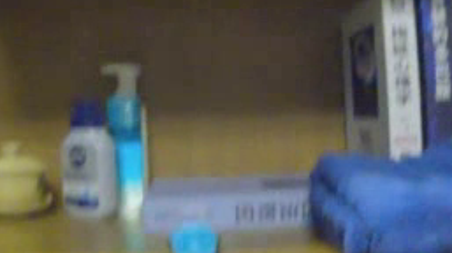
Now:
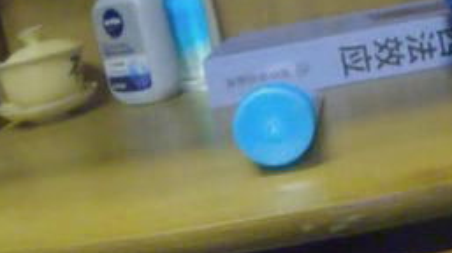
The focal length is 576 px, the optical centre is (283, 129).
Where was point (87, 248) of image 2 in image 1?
out of view
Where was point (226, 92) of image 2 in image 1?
[155, 221]
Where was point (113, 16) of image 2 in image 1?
[78, 151]
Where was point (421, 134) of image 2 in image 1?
out of view
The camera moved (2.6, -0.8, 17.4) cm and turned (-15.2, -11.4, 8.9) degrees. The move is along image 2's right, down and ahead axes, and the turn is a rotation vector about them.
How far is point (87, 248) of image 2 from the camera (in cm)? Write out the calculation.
Match in image 1: out of view, so can't triangulate
Depth ≈ 18.1 cm
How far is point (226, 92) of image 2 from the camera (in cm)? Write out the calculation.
Match in image 1: (155, 221)
Lens distortion: too large to triangulate
Depth ≈ 35.1 cm
